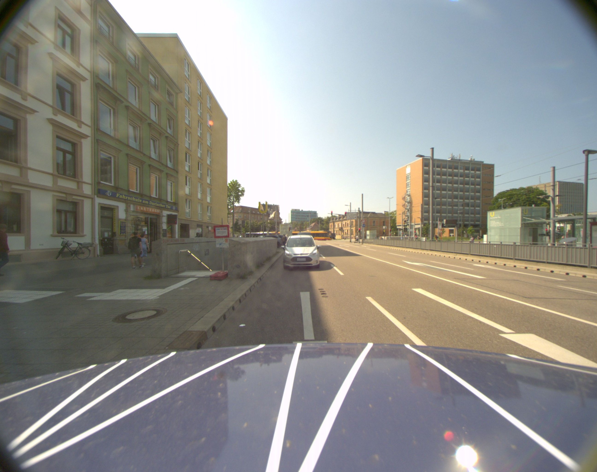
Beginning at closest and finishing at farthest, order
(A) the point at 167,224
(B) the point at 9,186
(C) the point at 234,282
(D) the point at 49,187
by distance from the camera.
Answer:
(C) the point at 234,282 < (B) the point at 9,186 < (D) the point at 49,187 < (A) the point at 167,224

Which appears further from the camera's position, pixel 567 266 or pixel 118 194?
pixel 118 194

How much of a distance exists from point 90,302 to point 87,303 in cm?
5

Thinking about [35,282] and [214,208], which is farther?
[214,208]

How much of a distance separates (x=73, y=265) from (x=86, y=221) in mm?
3803

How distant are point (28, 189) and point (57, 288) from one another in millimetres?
7904

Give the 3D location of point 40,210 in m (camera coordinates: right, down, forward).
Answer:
(-13.19, -1.40, 10.67)

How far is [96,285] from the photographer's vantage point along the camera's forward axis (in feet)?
22.2

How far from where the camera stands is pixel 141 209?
17223 mm

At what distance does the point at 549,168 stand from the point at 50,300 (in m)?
31.9

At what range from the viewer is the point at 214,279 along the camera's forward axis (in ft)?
21.8

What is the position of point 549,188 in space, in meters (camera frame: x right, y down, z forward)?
(21.61, -4.33, 18.12)

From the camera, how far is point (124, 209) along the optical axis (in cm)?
1579

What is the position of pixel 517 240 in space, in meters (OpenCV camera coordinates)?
(22.52, 0.19, 21.70)

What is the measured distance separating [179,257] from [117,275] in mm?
3254

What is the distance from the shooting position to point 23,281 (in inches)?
279

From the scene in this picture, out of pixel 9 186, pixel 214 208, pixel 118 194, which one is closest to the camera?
pixel 9 186

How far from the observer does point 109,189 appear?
14.5 m

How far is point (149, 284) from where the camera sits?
6.69m

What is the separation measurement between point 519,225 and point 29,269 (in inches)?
1443

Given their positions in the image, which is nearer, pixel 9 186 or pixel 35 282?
pixel 35 282

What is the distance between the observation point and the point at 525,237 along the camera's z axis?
21.4 meters

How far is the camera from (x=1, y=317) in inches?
168
